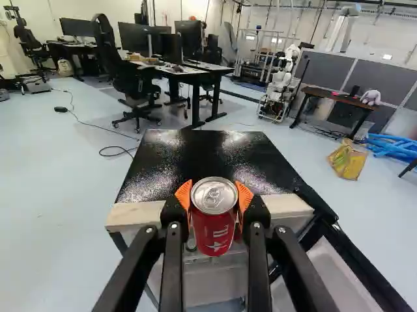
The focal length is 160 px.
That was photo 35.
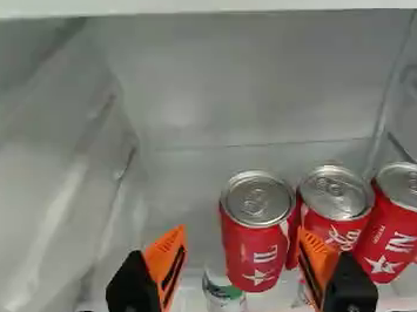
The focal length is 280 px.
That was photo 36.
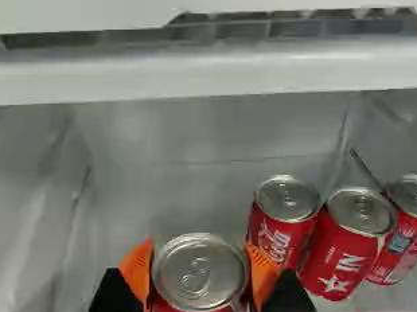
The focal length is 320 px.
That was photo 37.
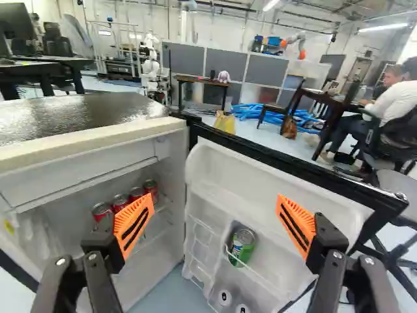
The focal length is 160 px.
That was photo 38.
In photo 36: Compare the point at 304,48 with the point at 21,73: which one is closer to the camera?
the point at 21,73
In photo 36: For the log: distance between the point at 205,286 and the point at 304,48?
approximately 0.31 m
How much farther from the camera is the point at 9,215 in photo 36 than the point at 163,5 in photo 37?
0.08 m
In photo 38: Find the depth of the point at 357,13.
approximately 5.12 m
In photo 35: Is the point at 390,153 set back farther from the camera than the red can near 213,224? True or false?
true
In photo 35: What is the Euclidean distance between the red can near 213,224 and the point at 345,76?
approximately 3.40 m
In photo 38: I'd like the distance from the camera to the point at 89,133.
approximately 0.31 m
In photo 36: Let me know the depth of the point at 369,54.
approximately 0.35 m
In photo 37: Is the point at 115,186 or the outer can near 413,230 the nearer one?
the outer can near 413,230
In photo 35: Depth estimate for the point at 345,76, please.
approximately 2.44 m
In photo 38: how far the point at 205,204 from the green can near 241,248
approximately 0.16 m
